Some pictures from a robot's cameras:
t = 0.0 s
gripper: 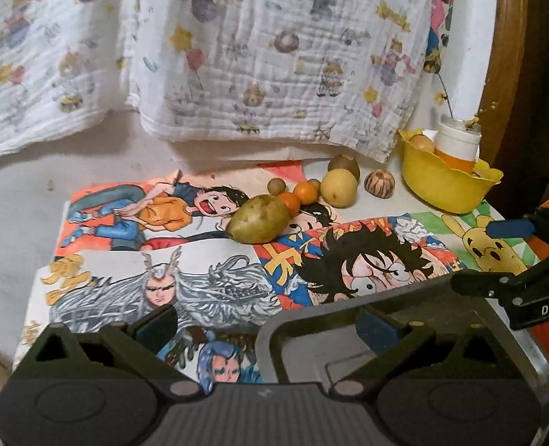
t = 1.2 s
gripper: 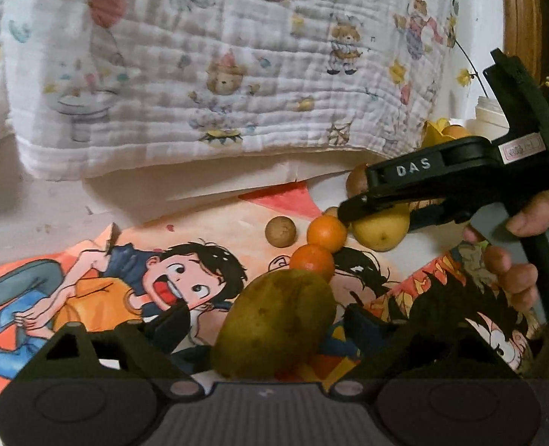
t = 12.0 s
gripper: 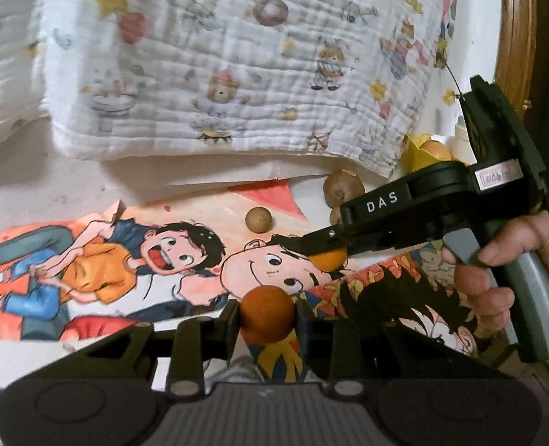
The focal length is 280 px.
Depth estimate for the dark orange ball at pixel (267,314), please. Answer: About 13.3 cm.
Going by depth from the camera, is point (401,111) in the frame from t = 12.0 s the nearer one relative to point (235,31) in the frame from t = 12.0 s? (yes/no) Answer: no
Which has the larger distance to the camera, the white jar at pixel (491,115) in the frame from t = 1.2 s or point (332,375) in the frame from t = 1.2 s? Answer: That's the white jar at pixel (491,115) in the frame from t = 1.2 s.
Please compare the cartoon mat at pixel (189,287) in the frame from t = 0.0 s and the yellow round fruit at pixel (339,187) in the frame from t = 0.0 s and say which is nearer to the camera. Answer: The cartoon mat is in front.
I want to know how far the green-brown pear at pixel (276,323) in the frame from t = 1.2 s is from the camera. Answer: I'd estimate 11.2 cm.
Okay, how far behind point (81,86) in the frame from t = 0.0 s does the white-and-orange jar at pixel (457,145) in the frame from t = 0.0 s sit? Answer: Roughly 13.7 cm.
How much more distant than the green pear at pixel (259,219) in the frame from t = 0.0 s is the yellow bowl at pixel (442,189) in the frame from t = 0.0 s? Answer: 11.1 cm.
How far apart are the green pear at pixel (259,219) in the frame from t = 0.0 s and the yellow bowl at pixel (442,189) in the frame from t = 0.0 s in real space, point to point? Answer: Around 32.4 cm, point to point.
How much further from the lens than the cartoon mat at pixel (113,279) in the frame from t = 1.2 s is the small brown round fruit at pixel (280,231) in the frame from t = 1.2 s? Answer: Close to 4.7 cm.
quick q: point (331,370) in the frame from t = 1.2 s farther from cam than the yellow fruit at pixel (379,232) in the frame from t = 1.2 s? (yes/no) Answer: no
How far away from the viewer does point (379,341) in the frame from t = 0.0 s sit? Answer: 10.7 cm from the camera.
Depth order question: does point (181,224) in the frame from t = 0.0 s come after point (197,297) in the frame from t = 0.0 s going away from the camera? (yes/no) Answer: yes
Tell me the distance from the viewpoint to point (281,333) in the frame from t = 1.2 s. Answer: 11.1 cm from the camera.
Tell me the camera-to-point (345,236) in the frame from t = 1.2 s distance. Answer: It's about 23.5 cm away.
